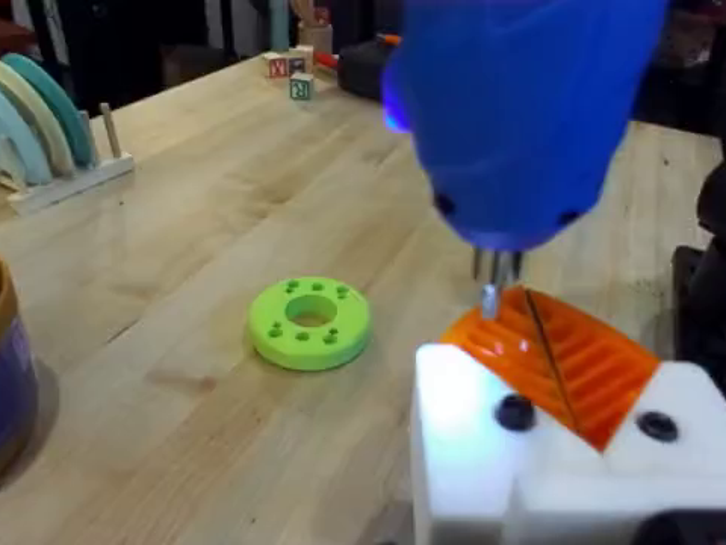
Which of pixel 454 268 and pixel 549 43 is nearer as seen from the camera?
pixel 549 43

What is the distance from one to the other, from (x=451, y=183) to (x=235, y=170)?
54.8 cm

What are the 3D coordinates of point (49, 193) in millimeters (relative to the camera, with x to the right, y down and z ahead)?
(-298, -75, 542)

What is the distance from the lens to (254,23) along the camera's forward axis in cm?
302.3

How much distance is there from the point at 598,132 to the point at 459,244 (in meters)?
0.433

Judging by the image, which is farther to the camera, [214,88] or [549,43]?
[214,88]

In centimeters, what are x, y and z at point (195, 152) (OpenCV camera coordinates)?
(-19.5, -14.1, 65.9)

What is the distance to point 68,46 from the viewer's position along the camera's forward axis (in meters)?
2.332

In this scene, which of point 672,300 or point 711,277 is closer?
point 711,277

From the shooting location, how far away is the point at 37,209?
1.756ft

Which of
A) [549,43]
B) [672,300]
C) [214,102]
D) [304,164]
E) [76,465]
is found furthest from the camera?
[214,102]

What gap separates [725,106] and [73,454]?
172.8 cm

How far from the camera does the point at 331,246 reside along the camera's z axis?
51.5cm

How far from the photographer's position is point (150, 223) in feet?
1.730

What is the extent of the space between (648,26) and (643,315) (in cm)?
42.0

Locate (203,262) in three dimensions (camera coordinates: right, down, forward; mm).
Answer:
(-136, -8, 481)

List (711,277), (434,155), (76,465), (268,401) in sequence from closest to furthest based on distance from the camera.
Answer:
1. (434,155)
2. (76,465)
3. (268,401)
4. (711,277)

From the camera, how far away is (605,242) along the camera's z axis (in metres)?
0.553

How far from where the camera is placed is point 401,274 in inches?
19.06

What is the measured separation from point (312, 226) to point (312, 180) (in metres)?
0.096

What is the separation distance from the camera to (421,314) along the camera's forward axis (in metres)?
0.443

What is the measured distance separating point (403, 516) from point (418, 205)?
357 mm

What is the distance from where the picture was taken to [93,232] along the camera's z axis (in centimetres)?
51.0
